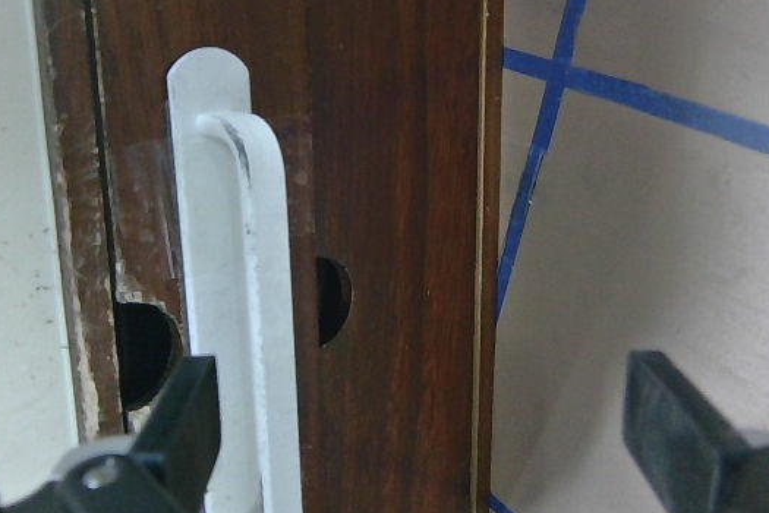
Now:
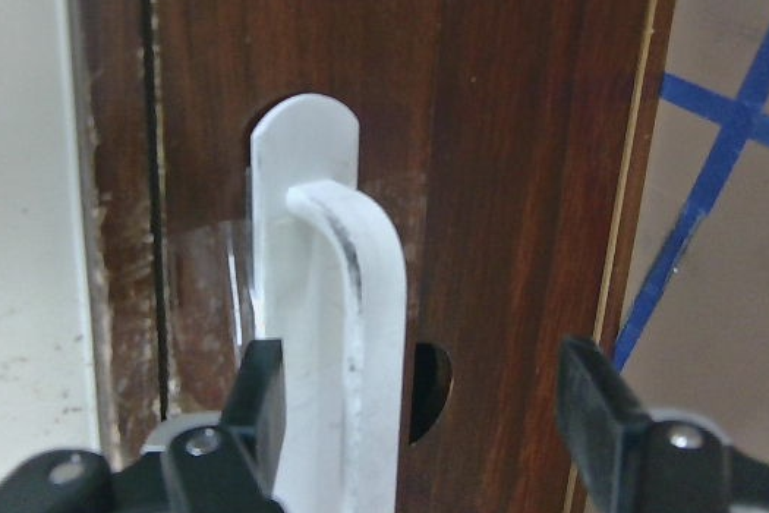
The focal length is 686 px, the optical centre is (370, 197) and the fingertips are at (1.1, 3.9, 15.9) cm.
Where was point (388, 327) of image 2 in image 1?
[273, 202]
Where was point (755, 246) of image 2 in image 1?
[581, 172]
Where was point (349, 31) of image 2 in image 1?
[236, 5]
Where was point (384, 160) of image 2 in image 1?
[273, 102]
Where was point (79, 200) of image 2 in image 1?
[43, 120]
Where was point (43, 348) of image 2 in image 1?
[19, 235]
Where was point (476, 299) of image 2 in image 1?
[365, 225]
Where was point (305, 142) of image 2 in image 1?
[208, 82]
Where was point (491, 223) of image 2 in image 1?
[370, 161]
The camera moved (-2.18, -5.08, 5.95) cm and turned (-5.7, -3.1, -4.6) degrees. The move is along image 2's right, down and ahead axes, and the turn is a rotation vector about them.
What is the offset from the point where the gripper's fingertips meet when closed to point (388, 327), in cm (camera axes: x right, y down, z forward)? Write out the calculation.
Match in image 1: (273, 202)
Lens distortion: small
Without the rotation = (273, 202) rotated by (5.7, 3.1, 4.6) degrees = (313, 127)
Parallax in y = 127 - 327 = -200 px
Pixels from centre = 127 - 197 = -70 px
Depth = (focal length * move down - pixels from centre * move ahead) / parallax = (686 * (-5.08) - (-70) * 5.95) / (-200) = (-3484.88 - (-416.5)) / (-200) = -3068.38 / (-200) = 15.3 cm
Right of the camera = (x - centre x) * depth / focal length = (388 - 370) * 15.3 / 686 = 0.4 cm
Down from the camera = (y - centre y) * depth / focal length = (327 - 197) * 15.3 / 686 = 2.9 cm
Offset = (right, down, depth) - fingertips = (0.4, 2.9, 15.3) - (1.1, 3.9, 15.9) = (-0.7, -1.0, -0.6) cm
Between the fingers? maybe
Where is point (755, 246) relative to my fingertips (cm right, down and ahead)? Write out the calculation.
Match in image 1: (581, 172)
Lens distortion: small
Without the rotation = (581, 172) rotated by (5.7, 3.1, 4.6) degrees = (628, 121)
Parallax in x = 628 - 755 = -127 px
Pixels from centre = 628 - 370 = 258 px
Depth = (focal length * move right - pixels from centre * move ahead) / parallax = (686 * (-2.18) - 258 * 5.95) / (-127) = (-1495.48 - 1535.1) / (-127) = -3030.58 / (-127) = 23.9 cm
Right of the camera = (x - centre x) * depth / focal length = (755 - 370) * 23.9 / 686 = 13.4 cm
Down from the camera = (y - centre y) * depth / focal length = (246 - 197) * 23.9 / 686 = 1.7 cm
Offset = (right, down, depth) - fingertips = (13.4, 1.7, 23.9) - (1.1, 3.9, 15.9) = (12.3, -2.2, 8.0) cm
Between the fingers? no
